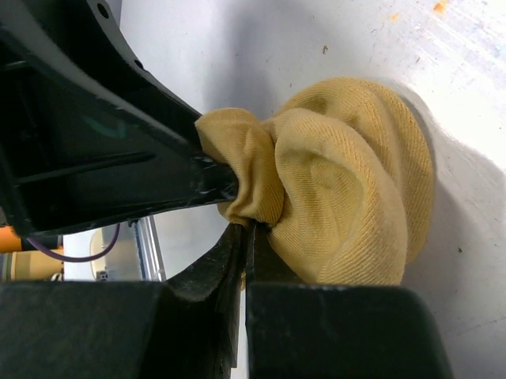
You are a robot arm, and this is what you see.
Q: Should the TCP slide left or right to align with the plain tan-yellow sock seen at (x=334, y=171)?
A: right
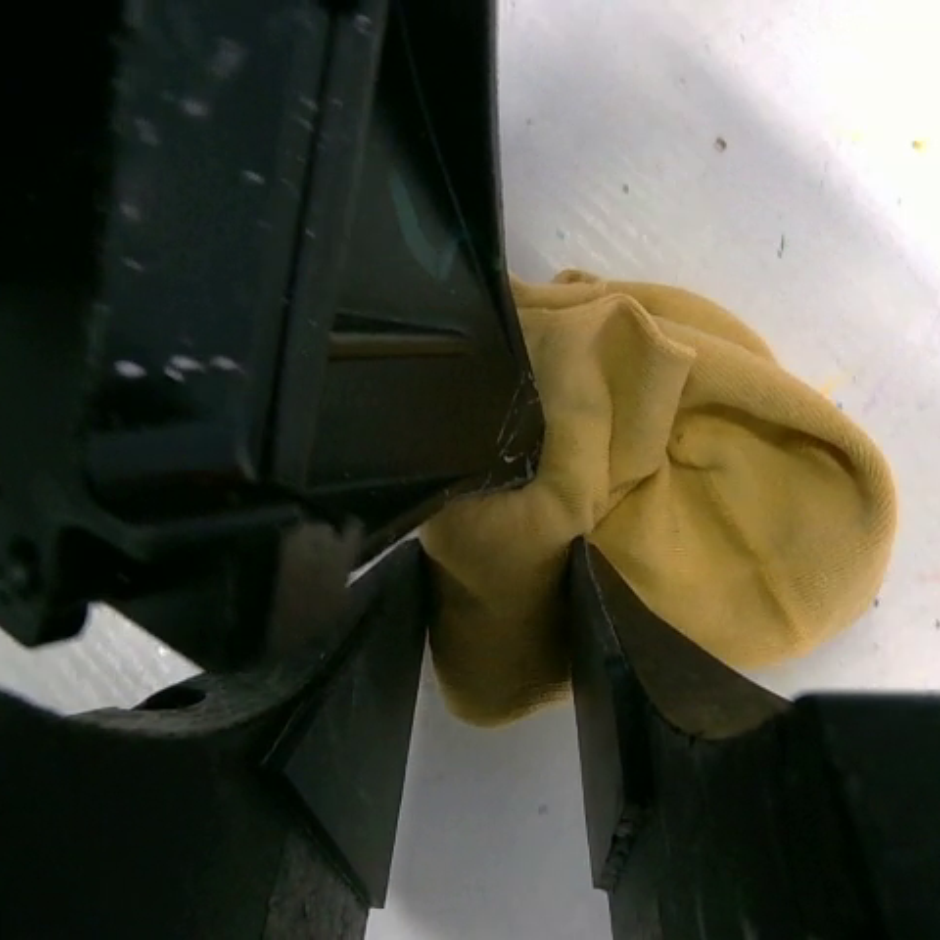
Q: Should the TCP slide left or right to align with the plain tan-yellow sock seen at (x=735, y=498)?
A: right
